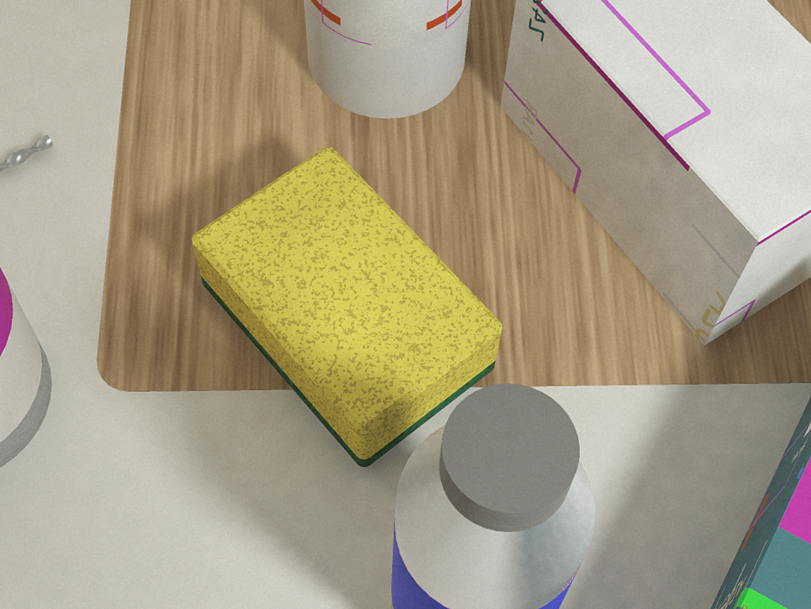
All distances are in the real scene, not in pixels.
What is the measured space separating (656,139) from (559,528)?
14.9 centimetres

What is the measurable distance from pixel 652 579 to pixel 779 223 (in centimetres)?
11.6

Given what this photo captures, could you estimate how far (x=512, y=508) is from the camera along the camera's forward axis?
10.76 inches

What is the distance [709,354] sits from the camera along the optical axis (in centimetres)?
43.6

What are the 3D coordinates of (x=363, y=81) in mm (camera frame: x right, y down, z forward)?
(-15, -79, 460)

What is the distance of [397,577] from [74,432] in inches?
5.25

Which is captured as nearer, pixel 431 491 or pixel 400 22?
pixel 431 491

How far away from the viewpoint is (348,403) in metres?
0.391

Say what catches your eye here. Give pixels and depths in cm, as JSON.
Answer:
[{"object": "bottle", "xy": [493, 507], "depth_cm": 27.3}]

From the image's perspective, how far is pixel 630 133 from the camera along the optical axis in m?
0.408

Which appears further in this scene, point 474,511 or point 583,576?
point 583,576

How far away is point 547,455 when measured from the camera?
27.9 cm

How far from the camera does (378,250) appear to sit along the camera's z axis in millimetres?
415

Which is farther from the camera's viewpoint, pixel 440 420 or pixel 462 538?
pixel 440 420

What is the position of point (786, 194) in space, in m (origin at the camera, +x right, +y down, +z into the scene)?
(0.113, -0.032, 0.382)

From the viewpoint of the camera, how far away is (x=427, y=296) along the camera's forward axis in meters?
0.408

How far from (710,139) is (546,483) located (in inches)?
6.18

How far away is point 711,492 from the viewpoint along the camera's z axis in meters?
0.414
